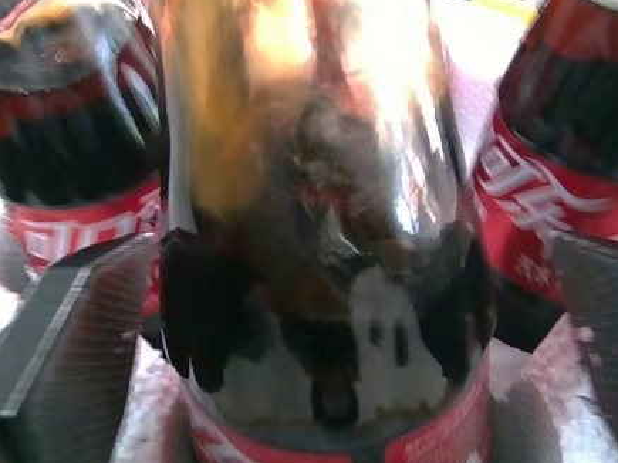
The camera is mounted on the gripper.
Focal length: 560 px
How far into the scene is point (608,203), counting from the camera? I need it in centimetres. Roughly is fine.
11 cm.
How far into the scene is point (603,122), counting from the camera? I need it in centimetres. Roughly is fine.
11 cm.
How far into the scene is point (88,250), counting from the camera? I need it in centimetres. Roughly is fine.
9 cm.
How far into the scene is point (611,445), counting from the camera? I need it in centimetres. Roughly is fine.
9 cm.
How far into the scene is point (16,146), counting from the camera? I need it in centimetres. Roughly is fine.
11 cm.
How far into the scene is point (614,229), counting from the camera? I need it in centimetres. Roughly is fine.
12 cm.
